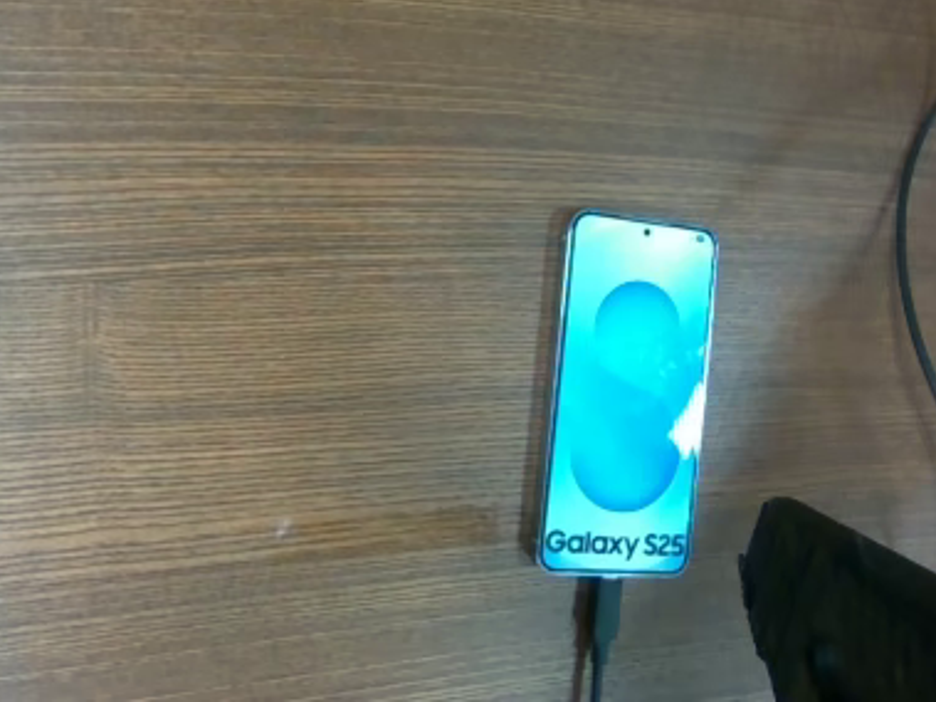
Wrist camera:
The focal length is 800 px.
Operator: how far ahead of the gripper tips is the phone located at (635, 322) along its axis
Reply in plain English.
Robot: 21.5 cm forward.
Operator: Checking alignment with the phone: does the arm go left or right? Reply in plain English.
Robot: right
